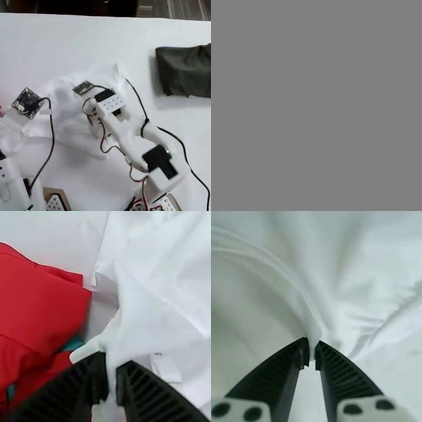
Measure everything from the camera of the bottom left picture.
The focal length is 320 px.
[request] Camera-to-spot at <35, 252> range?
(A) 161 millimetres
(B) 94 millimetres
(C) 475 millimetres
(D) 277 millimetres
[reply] D
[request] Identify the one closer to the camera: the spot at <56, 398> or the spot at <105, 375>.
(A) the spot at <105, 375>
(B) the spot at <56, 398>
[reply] B
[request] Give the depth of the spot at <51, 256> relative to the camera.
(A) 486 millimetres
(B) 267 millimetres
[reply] B
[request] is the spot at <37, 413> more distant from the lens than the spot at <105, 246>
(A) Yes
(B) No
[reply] B
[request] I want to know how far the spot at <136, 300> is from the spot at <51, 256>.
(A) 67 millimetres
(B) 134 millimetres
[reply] B
